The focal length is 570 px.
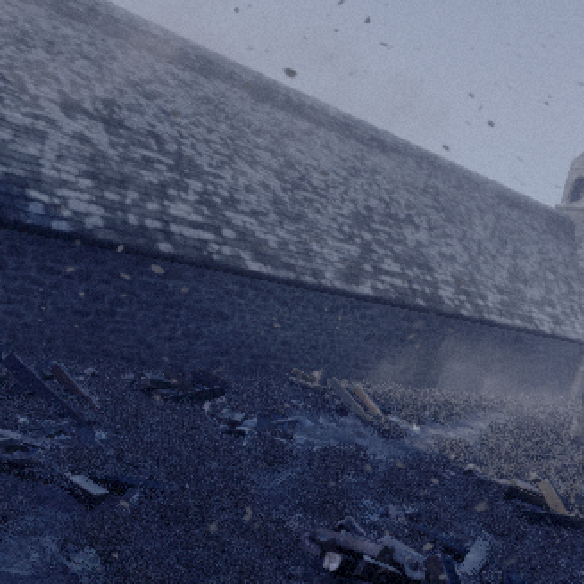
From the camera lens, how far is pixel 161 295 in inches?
512

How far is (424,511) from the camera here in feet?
24.2

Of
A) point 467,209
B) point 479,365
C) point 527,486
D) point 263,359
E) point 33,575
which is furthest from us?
point 467,209

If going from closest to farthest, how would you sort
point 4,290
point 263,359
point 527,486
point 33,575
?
point 33,575, point 527,486, point 4,290, point 263,359

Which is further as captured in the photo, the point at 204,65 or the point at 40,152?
the point at 204,65

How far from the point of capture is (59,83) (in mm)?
14711

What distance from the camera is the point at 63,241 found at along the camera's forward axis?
11.9 metres

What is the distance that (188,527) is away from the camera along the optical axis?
18.1 feet

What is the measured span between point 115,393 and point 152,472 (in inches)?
110

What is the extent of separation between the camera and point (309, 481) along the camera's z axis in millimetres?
7291

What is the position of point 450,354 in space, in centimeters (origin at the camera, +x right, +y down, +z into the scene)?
(525, 209, 1833)

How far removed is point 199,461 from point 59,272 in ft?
19.3

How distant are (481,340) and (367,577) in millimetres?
15303

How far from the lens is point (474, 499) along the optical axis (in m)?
7.76

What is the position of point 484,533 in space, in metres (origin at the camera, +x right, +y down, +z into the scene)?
(2.59, 3.22, 7.01)

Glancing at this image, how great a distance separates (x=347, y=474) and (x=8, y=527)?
475 centimetres

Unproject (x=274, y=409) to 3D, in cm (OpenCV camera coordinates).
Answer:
(-36, 252, 1185)

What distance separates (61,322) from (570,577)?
33.6 feet

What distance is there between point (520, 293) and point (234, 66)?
1271 centimetres

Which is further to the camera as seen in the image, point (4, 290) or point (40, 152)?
point (40, 152)

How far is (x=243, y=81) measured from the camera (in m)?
20.2

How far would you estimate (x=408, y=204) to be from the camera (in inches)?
828

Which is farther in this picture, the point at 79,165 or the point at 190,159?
the point at 190,159
